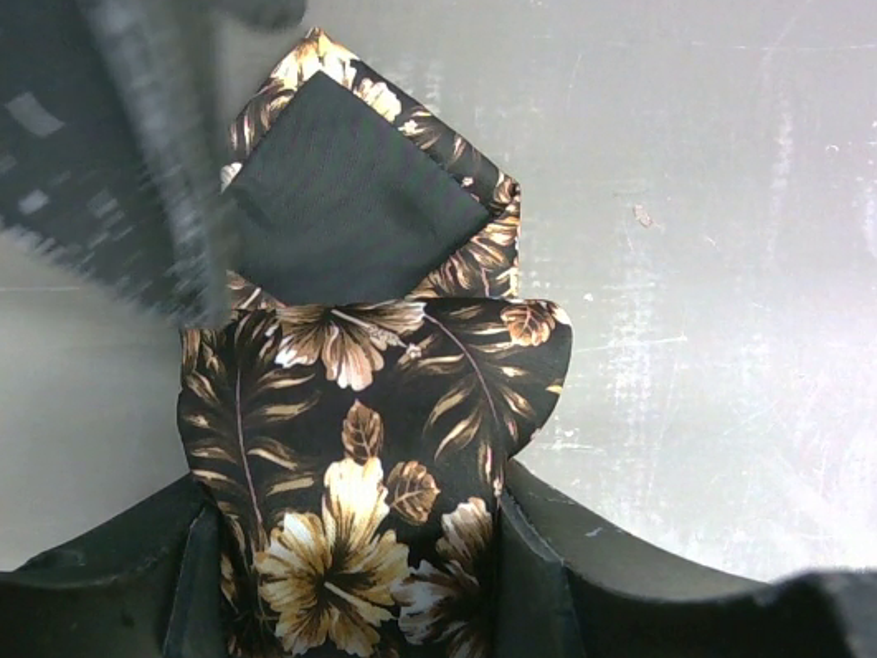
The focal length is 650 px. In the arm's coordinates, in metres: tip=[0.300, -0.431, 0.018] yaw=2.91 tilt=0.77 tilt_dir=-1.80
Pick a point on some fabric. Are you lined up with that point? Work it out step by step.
Fabric: pixel (352, 433)
Where the gripper would land if it went straight down: (362, 439)
Error right in the image: about 0.000 m
Error up in the image: about 0.013 m
Image right, in the arm's axes = (cos(yaw), sin(yaw)) = (cos(2.91), sin(2.91)) = (-0.973, 0.230)
Image up, in the arm's axes = (-sin(yaw), cos(yaw)) = (-0.230, -0.973)
Move = error right * image right + error up * image up = 0.000 * (-0.973, 0.230) + 0.013 * (-0.230, -0.973) = (-0.003, -0.013) m
New position = tip + move = (0.300, -0.431) + (-0.003, -0.013) = (0.297, -0.444) m
Distance to move = sqrt((-0.003)^2 + (-0.013)^2) = 0.013 m
Lined up (within 0.02 m)? 0.013 < 0.02, so yes
